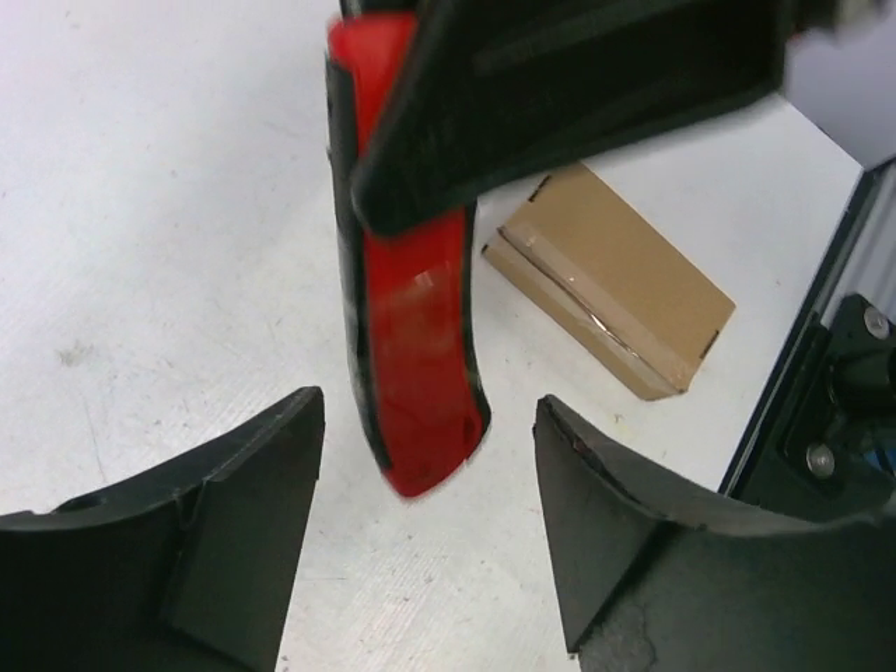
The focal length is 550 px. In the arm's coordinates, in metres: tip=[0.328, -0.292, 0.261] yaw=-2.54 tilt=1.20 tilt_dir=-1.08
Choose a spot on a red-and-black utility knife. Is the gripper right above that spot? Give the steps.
Red-and-black utility knife: pixel (406, 283)
Going straight down, the gripper lands at: (426, 405)
Gap right in the picture ≈ -0.014 m
Gap up in the picture ≈ 0.016 m
Picture right, in the arm's axes = (cos(yaw), sin(yaw)) = (cos(-2.54), sin(-2.54)) = (-0.824, -0.566)
Picture up, in the arm's axes = (-sin(yaw), cos(yaw)) = (0.566, -0.824)
Move = gap right × picture right + gap up × picture up = -0.014 × (-0.824, -0.566) + 0.016 × (0.566, -0.824) = (0.021, -0.005) m
New position = tip + move = (0.328, -0.292) + (0.021, -0.005) = (0.349, -0.297) m
Distance to move = √(0.021² + (-0.005)²) = 0.022 m
Lined up (within 0.02 m)? 0.022 ≥ 0.02, so no
